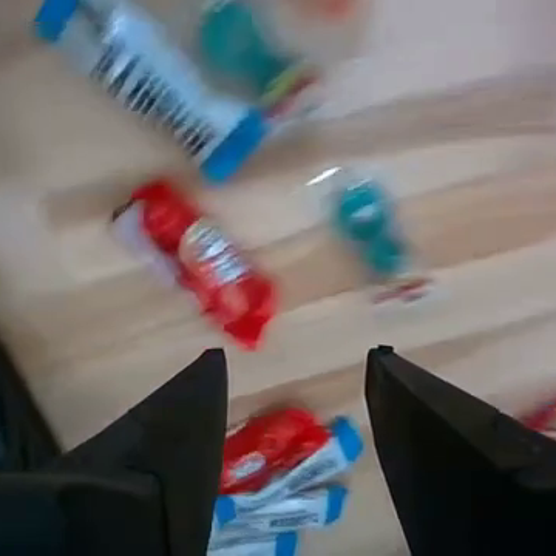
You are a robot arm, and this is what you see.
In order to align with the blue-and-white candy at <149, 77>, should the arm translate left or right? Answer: Left.
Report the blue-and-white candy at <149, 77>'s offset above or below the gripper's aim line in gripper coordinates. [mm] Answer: 64 millimeters up.
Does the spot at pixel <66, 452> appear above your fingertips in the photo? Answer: No.
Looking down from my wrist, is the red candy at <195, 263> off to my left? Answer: Yes.
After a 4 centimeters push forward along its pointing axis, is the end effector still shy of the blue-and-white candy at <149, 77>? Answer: Yes.
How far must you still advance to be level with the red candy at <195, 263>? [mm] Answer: 113 millimeters.
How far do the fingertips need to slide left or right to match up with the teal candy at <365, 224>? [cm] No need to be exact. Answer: 4 centimeters to the right.
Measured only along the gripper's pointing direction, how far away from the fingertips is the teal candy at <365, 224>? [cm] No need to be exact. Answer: 14 centimeters.
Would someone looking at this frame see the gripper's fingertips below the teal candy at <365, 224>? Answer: Yes.
